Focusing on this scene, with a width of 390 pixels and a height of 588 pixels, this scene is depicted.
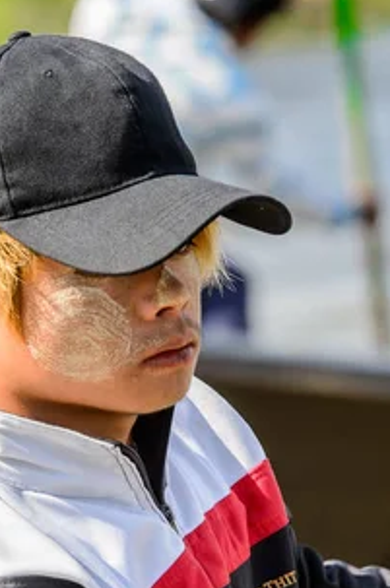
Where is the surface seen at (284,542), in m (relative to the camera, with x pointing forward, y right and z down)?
(3.33, 0.07, 0.19)

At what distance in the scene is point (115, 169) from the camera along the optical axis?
9.35 feet

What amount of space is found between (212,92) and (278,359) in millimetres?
1573

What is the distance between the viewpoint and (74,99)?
2.85 meters

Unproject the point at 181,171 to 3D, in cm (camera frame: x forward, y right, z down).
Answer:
(291, -1, -8)

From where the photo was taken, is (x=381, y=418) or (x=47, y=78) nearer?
(x=47, y=78)

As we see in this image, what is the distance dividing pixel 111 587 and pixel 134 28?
7.68 metres

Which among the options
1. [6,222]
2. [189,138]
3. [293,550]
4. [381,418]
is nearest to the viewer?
[6,222]

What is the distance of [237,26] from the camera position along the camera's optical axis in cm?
1083

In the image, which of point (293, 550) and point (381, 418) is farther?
point (381, 418)

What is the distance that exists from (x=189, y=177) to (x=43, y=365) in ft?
0.54

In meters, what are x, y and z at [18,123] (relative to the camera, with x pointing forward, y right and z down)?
(2.84, -0.12, -0.11)

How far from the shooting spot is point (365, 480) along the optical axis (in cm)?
883

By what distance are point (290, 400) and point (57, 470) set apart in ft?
20.0

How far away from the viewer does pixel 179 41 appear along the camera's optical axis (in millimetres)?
10387

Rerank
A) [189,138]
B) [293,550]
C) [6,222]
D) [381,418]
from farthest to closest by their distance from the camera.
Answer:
[189,138], [381,418], [293,550], [6,222]

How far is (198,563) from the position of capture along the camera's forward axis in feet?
9.87

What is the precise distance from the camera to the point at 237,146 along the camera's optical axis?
34.7 ft

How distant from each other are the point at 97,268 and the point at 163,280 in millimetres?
143

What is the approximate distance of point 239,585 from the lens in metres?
3.15

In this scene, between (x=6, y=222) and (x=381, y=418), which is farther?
(x=381, y=418)

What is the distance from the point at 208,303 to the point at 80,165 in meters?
7.16

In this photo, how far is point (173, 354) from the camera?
2.93 meters
